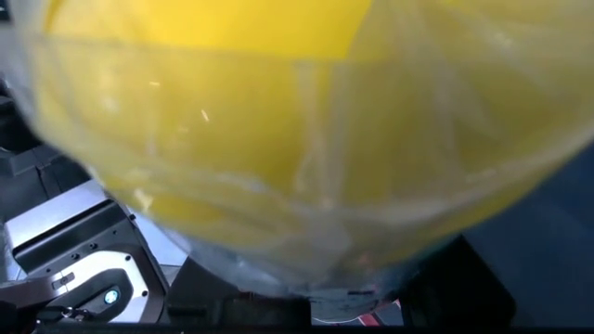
Input: What's the distance to pixel (x=522, y=246) from the camera position? (in cm) Digits only.
Output: 23.8
Input: Guess how far pixel (x=37, y=246) is from the lens. (in cm) Digits only.
Output: 41.2
Input: Which of these two is further from the camera: pixel (x=60, y=263), pixel (x=506, y=228)?
Output: pixel (x=60, y=263)
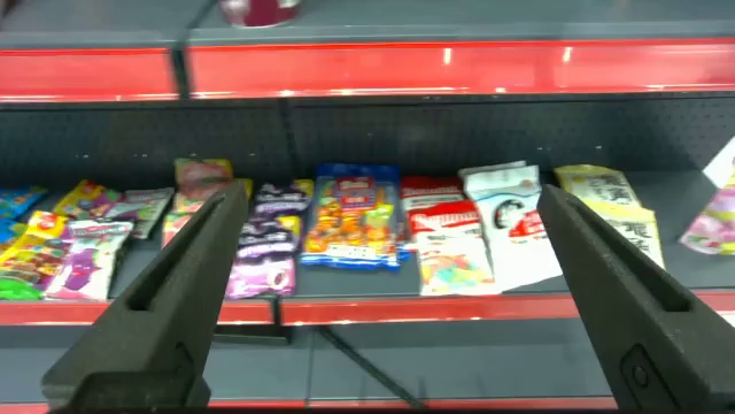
Input: What's the distance to pixel (x=411, y=114) from the camera position? (in cm) Digits only.
Output: 67.4
Input: Guess how far pixel (x=217, y=176) is from the lens. (in cm) Digits only.
Output: 75.7
Input: Which of these two is further from the camera: pixel (x=602, y=48), pixel (x=639, y=235)?
Output: pixel (x=639, y=235)
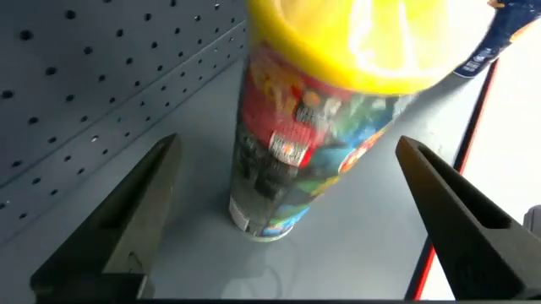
Input: What's the distance to pixel (x=106, y=281) from the camera position? (in cm) Digits only.
Output: 6.3
Input: Guess how far pixel (x=173, y=49) is from the lens. (in cm) Digits only.
Output: 24.7
Input: Which of these two is further from the camera: pixel (x=279, y=26), pixel (x=21, y=157)?
Output: pixel (x=21, y=157)
